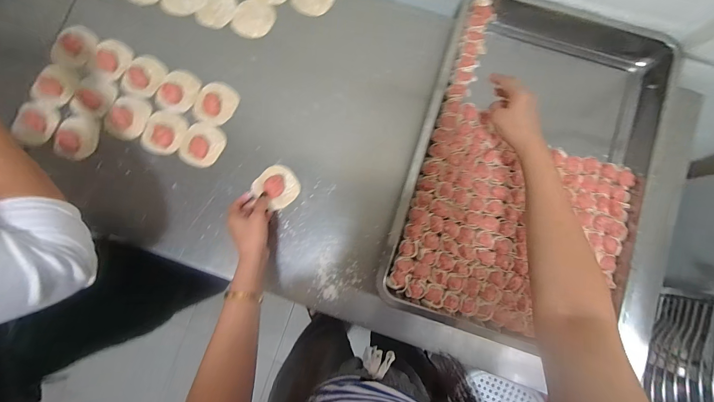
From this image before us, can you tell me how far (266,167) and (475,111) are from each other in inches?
15.36

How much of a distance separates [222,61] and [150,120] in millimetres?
174

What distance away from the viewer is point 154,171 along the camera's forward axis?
561 millimetres

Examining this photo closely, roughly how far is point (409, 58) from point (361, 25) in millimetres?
112

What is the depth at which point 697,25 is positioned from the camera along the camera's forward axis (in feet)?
1.680

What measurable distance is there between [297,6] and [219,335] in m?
0.591

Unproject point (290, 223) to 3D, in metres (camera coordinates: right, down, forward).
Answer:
(-0.119, 0.040, 0.548)

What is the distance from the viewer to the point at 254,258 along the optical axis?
0.448 metres

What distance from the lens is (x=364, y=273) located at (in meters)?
0.535

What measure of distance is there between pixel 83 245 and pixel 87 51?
0.433 m

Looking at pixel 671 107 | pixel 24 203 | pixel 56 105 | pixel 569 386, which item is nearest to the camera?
pixel 569 386

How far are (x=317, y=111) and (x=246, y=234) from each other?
26.9cm

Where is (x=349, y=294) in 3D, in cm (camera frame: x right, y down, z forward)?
(-1.3, 16.4, 53.2)

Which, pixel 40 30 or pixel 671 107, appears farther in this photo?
pixel 40 30

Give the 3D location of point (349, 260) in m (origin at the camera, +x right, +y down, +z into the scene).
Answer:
(-0.013, 0.106, 0.536)

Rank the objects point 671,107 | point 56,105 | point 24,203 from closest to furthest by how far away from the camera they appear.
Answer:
point 24,203, point 671,107, point 56,105

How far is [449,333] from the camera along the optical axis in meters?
0.518

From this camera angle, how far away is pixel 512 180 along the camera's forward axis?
0.519m

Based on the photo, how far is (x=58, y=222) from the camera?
35.1 cm

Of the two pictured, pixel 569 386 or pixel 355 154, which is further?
pixel 355 154

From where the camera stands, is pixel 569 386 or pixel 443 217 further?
pixel 443 217

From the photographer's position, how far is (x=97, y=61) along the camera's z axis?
569 mm

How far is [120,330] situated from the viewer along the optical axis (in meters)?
0.652
